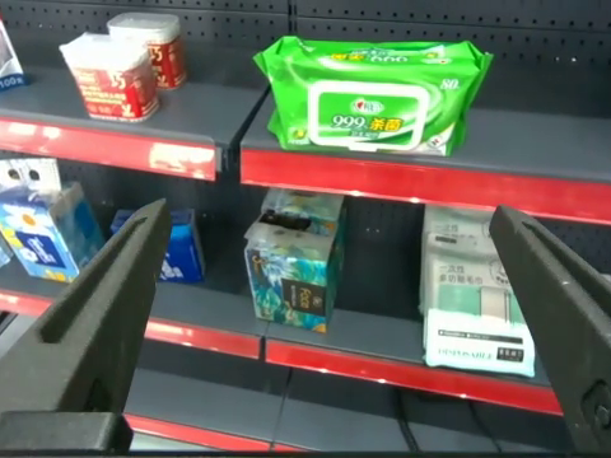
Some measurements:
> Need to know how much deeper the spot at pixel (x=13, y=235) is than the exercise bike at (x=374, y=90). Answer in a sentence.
I can't spot any exercise bike.
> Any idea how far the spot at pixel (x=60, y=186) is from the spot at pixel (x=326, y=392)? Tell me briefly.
Around 0.726 m, point to point.
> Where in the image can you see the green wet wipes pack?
(x=373, y=94)
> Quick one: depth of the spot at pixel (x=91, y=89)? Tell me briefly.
Somewhere near 0.477 m.
